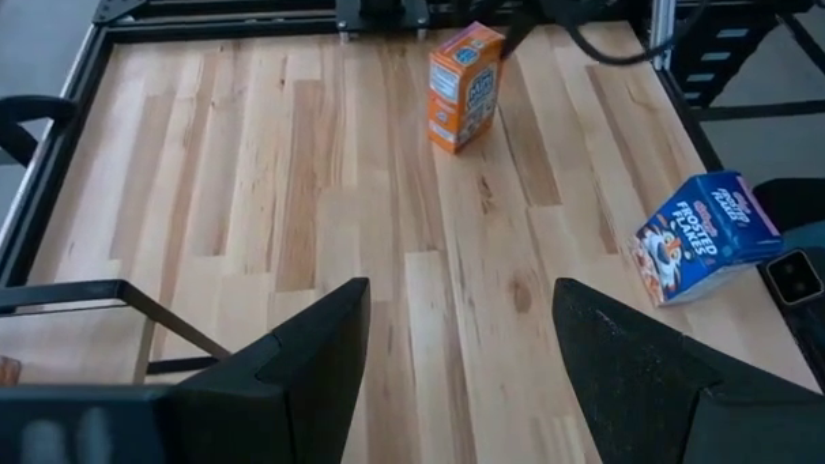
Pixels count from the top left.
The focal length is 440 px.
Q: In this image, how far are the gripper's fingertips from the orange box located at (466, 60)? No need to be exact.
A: about 14 inches
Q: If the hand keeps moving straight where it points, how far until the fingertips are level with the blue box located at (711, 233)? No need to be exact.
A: about 9 inches
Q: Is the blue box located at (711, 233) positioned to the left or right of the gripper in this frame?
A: right
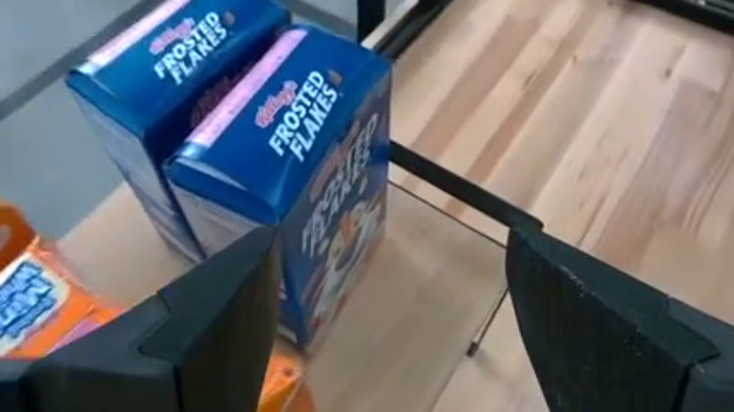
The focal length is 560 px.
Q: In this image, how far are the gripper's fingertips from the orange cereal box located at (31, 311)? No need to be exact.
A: about 4 inches
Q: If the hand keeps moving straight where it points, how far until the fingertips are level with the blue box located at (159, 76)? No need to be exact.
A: about 3 inches
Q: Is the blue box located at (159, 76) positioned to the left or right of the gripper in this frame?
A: left
